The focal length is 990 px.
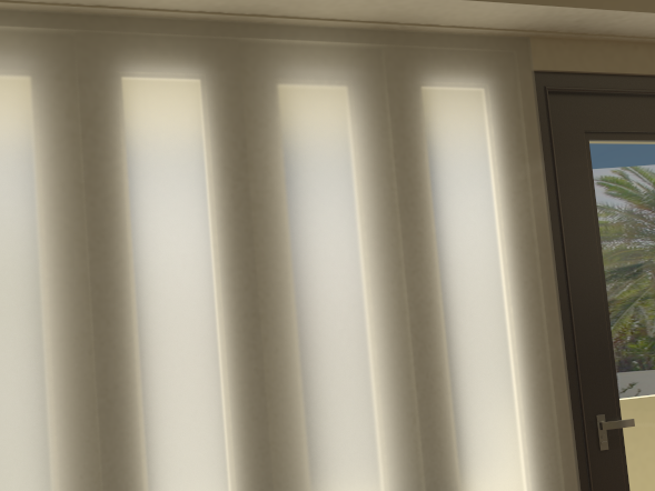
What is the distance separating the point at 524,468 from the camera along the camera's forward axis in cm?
354

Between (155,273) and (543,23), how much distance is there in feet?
5.68

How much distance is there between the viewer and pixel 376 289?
341cm

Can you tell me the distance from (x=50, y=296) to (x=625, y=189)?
2.30 metres

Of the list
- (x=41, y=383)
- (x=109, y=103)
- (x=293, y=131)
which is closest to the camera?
(x=41, y=383)

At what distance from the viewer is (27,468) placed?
2.87 m

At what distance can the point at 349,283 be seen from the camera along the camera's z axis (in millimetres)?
3374

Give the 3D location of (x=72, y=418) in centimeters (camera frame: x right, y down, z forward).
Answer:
(-77, 52, 294)

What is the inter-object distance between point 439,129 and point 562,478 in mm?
1337

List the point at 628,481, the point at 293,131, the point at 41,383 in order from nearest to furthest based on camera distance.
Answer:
the point at 41,383, the point at 293,131, the point at 628,481

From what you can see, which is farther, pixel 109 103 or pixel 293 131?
pixel 293 131

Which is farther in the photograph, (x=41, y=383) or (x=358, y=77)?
(x=358, y=77)

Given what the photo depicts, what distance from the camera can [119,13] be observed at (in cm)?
318

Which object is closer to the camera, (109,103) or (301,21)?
(109,103)

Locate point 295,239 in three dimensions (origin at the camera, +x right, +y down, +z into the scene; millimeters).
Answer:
(-109, -20, 3316)

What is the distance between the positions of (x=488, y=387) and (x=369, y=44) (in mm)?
1290

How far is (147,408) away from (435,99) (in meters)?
1.52

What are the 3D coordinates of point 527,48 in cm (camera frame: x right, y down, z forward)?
(76, -75, 382)

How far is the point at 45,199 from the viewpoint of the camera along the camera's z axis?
9.86 feet

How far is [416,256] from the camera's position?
11.5 feet

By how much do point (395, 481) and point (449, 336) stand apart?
0.54 meters

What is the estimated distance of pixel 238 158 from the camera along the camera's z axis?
3281mm

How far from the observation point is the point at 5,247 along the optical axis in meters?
2.94
